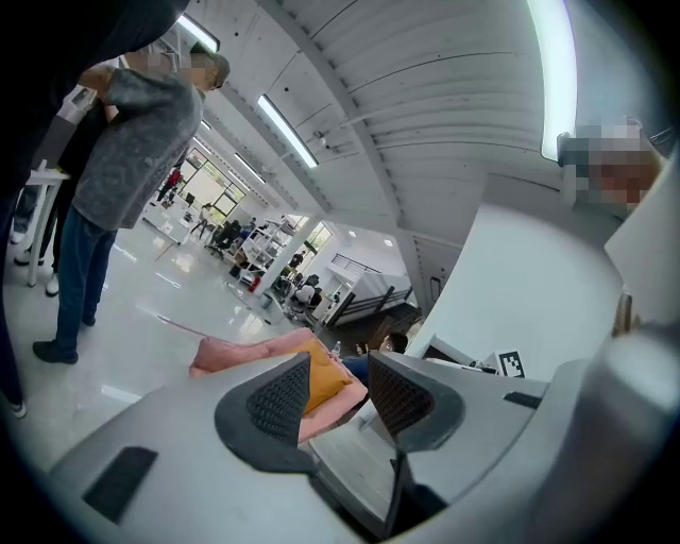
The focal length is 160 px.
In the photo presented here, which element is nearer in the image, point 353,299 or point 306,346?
point 306,346

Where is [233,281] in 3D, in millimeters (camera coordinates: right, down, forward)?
(-2555, 194, 3451)

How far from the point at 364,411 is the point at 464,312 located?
0.753 meters

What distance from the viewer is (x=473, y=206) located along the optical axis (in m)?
1.457

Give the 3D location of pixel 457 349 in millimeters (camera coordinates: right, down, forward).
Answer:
(592, 383, 656)

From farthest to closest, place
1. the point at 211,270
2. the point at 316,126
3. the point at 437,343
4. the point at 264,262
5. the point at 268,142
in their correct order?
the point at 264,262, the point at 211,270, the point at 268,142, the point at 316,126, the point at 437,343

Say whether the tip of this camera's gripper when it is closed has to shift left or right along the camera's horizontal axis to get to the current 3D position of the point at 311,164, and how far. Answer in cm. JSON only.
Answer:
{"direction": "left", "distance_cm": 40.5}

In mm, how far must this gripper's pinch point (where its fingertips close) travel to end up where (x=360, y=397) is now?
847

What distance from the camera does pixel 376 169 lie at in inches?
70.01

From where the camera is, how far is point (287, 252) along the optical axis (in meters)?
4.021

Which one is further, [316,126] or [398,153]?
[316,126]

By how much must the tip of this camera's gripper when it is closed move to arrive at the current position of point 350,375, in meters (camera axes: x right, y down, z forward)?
(0.056, 0.568, 0.762)

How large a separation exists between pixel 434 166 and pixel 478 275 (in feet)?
4.445

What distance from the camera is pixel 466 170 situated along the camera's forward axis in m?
1.185

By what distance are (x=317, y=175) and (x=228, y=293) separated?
2944 mm

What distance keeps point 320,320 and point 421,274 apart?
3.129 m

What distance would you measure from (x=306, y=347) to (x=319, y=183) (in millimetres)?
3339

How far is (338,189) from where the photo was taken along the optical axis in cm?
298.7

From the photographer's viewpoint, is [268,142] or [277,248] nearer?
[268,142]

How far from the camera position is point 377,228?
2841 millimetres

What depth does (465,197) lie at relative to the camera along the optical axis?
1.435m

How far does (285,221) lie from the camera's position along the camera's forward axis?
3.982 meters

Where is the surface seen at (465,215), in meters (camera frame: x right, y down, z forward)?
(1.563, -0.717, 1.621)

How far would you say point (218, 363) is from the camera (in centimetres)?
64.4

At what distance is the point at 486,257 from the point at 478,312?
0.365 m

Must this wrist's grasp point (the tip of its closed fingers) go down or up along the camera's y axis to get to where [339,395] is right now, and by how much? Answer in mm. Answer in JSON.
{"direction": "down", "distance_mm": 569}

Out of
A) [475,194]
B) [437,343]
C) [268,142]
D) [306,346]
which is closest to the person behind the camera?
[437,343]
